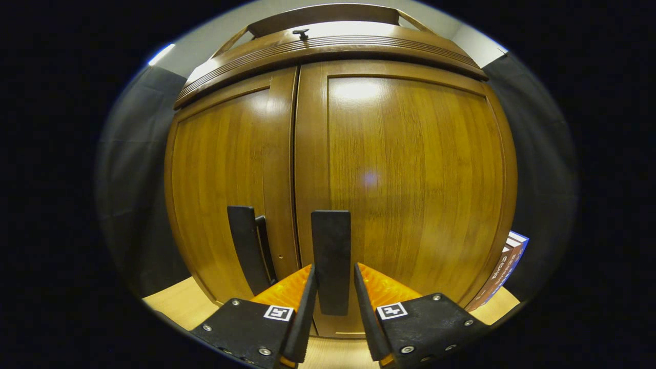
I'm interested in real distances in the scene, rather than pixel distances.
**How distant is the spot at pixel (349, 182) from the spot at pixel (295, 193)?**
~2.2 in

**How much distance separates the camera from the spot at pixel (295, 193)?**
~6.4 in

**i need the depth for the spot at pixel (228, 278)**
~7.8 in

